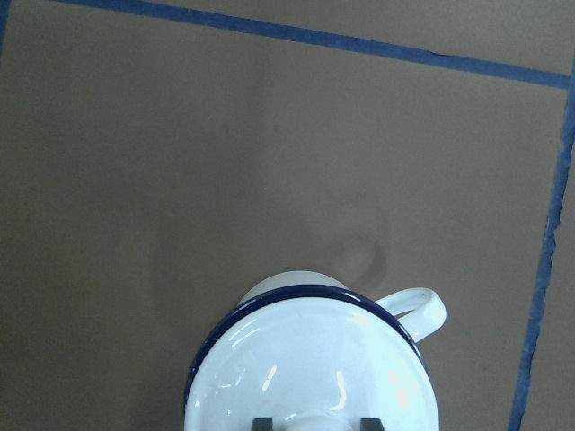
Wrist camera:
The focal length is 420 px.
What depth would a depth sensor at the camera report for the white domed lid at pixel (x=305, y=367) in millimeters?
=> About 149 mm.
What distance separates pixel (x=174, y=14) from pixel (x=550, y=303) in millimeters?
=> About 322 mm.
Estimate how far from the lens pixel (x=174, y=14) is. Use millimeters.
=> About 281 mm.
